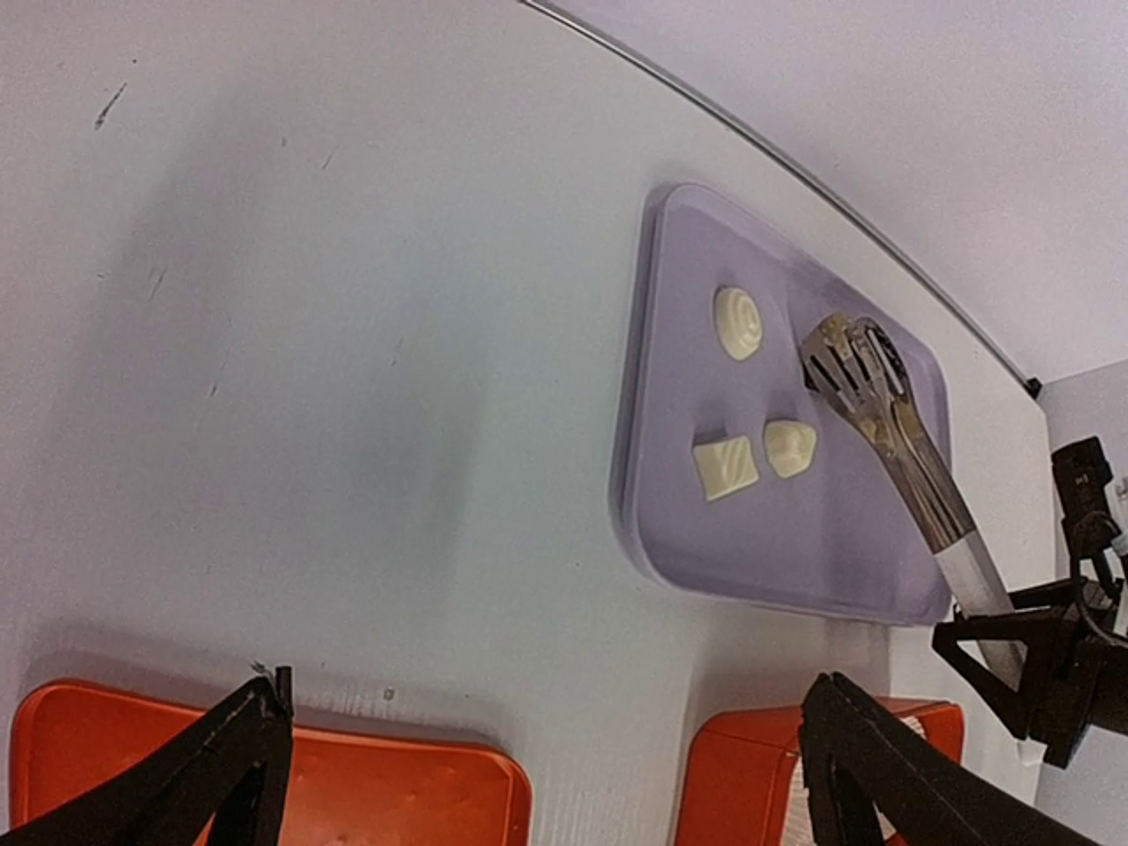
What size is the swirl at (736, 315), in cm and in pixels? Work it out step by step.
Real span ≈ 4.0 cm
Opposite edges: (729, 285), (747, 357)
Apparent span = √((747 − 729)² + (357 − 285)²) = 74 px
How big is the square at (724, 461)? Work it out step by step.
Real span ≈ 2.5 cm
Opposite edges: (719, 440), (733, 492)
Apparent span = √((733 − 719)² + (492 − 440)²) = 54 px
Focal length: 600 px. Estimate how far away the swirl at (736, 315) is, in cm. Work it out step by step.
Depth = focal length × real span / apparent span = 600 × 4.0 / 74 = 32.4 cm
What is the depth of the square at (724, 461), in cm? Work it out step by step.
Depth = focal length × real span / apparent span = 600 × 2.5 / 54 = 27.8 cm
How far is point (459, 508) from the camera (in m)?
0.221
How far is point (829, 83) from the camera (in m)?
0.357
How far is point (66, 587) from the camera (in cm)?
14.6
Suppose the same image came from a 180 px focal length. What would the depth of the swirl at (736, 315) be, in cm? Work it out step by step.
Depth = focal length × real span / apparent span = 180 × 4.0 / 74 = 9.7 cm
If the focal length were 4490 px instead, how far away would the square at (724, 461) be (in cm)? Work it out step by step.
Depth = focal length × real span / apparent span = 4490 × 2.5 / 54 = 207.9 cm
